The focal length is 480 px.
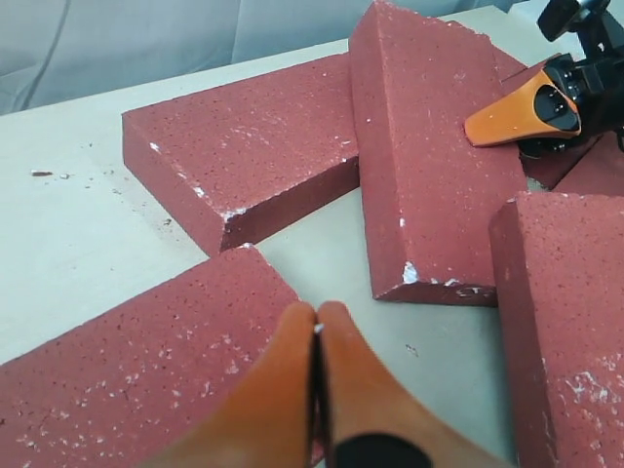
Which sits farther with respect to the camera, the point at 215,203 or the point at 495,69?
the point at 495,69

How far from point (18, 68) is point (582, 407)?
454 mm

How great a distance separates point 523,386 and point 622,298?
0.234 feet

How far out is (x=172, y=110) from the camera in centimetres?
35.0

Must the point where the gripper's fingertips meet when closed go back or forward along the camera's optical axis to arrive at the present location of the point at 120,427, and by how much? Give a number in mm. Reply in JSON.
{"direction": "forward", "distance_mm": 84}

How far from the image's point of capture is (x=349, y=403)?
0.073 metres

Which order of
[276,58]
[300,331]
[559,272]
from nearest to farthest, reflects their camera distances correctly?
1. [300,331]
2. [559,272]
3. [276,58]

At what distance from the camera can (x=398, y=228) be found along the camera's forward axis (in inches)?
12.43

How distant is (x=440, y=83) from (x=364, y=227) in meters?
0.130

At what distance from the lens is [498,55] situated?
0.585 meters

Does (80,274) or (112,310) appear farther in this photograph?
(80,274)

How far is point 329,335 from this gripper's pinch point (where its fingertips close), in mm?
25

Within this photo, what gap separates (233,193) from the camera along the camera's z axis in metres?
0.312

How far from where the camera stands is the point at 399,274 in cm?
30.7

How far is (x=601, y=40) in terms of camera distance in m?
0.362

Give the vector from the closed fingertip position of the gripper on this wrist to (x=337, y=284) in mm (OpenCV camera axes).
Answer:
(18, 20, 227)

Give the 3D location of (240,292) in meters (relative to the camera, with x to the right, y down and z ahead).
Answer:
(-0.038, 0.044, 0.264)

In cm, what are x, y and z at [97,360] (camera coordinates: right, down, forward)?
(-9.6, 6.7, 21.9)

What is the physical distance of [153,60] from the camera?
470 millimetres

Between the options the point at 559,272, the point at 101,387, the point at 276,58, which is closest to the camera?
the point at 101,387

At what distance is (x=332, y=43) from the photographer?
598 millimetres

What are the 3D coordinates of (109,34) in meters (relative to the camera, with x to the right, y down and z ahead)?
(-0.176, -0.156, 0.427)

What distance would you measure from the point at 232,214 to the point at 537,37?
667 mm

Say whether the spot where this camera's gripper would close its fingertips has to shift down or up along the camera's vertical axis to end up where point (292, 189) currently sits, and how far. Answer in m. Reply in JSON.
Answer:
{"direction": "up", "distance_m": 0.048}

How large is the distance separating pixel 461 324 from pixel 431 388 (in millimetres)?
62

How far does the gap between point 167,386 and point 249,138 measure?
0.621 feet
